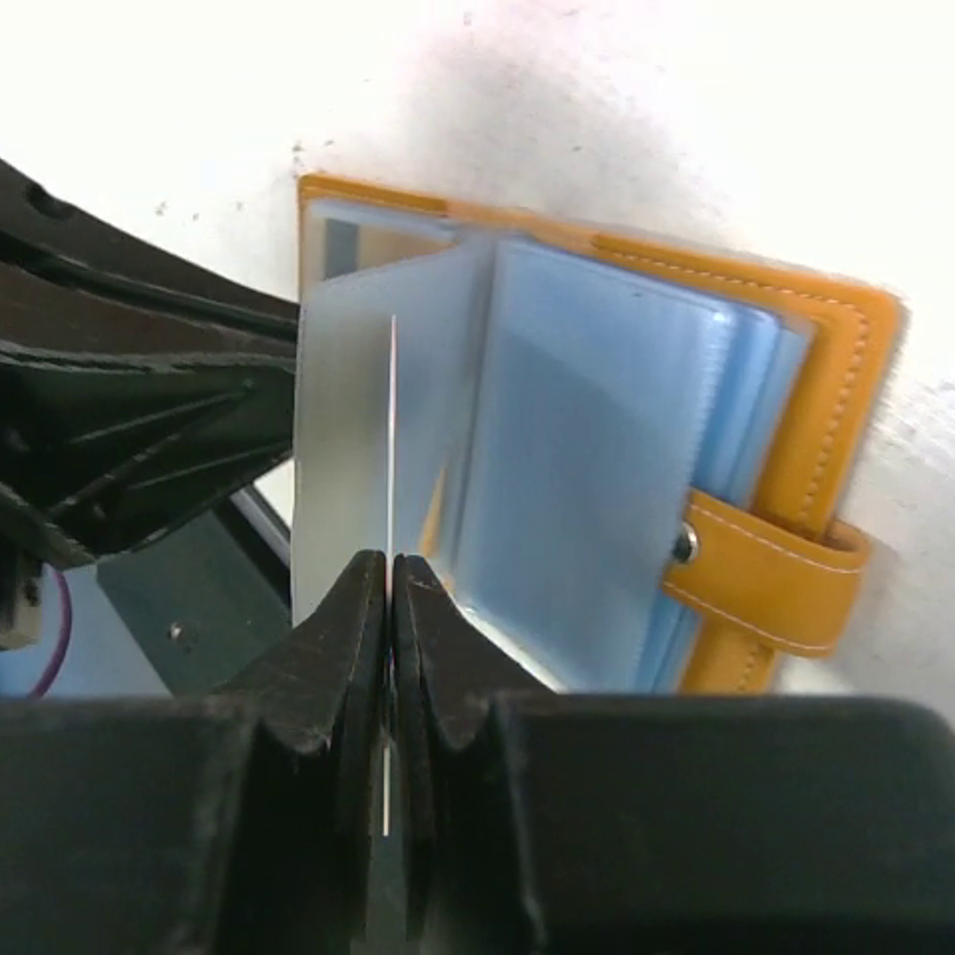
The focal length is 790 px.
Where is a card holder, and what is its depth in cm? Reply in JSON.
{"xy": [552, 556], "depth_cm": 17.9}
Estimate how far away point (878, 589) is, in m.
0.140
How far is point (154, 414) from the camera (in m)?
0.157
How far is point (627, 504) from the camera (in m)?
0.158
